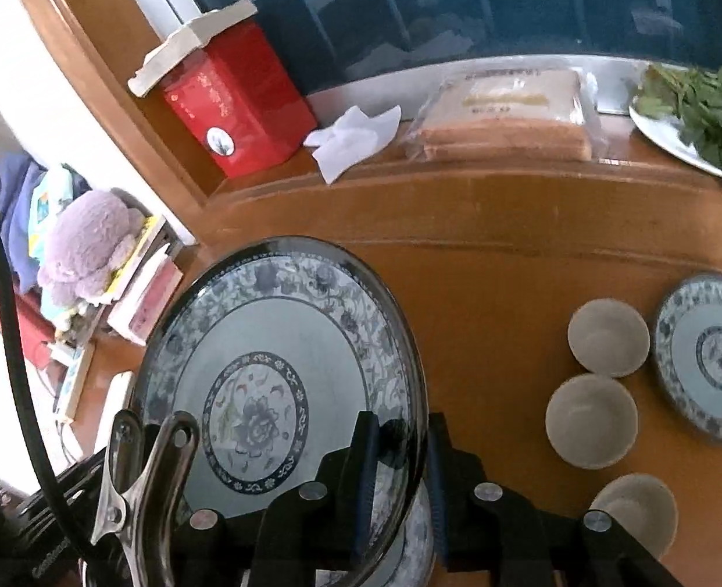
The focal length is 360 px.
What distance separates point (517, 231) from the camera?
292mm

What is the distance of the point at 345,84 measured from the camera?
394 mm

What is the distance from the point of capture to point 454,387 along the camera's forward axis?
0.833 ft

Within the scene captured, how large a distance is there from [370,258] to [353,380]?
0.255 metres

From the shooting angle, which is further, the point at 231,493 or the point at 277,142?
the point at 277,142

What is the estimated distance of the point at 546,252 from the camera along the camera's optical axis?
0.951ft

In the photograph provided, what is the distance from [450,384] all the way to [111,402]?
49.3 centimetres

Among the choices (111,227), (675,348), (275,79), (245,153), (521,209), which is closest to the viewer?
(675,348)

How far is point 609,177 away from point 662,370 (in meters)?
0.145

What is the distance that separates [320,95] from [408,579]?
1.676 feet

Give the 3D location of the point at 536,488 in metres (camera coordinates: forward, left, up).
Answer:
(0.183, -0.110, -0.123)

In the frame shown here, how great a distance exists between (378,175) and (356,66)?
175mm

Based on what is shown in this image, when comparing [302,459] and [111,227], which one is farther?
[111,227]

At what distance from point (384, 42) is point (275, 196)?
21.7 centimetres

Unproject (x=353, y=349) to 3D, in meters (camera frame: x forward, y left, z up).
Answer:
(0.141, 0.003, -0.022)

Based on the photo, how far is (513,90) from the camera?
0.802ft

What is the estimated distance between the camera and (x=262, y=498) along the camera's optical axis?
13.1cm

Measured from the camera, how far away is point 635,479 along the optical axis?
0.133 m

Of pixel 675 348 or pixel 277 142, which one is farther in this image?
pixel 277 142

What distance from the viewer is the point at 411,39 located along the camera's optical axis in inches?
12.51

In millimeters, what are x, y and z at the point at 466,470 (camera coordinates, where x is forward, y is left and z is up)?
(81, -27, -45)

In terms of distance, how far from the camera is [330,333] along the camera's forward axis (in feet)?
0.492

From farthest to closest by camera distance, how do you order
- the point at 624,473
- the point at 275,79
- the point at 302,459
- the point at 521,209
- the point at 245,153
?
the point at 245,153 > the point at 275,79 > the point at 521,209 > the point at 624,473 > the point at 302,459
